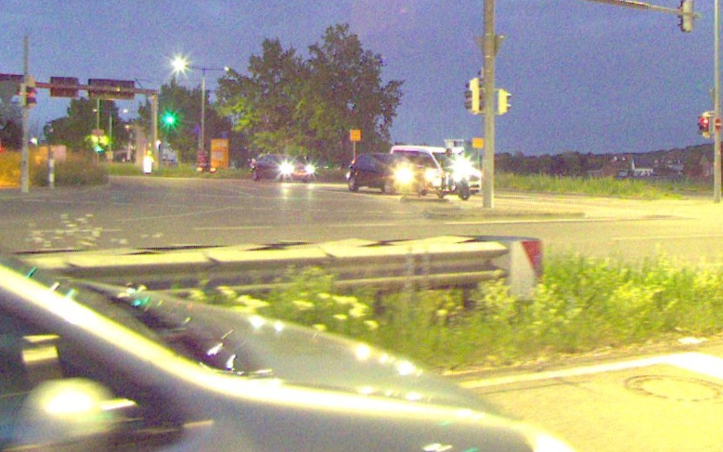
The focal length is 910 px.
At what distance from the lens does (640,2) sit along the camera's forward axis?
26563mm

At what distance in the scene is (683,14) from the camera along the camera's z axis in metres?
27.6

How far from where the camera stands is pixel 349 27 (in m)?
71.0

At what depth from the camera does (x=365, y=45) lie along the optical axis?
70.4m

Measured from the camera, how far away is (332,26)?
230 feet

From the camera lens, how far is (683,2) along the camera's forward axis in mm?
28105

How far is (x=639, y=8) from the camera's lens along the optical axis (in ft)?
87.5

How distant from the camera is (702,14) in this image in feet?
92.3

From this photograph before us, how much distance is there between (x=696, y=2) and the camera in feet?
91.9
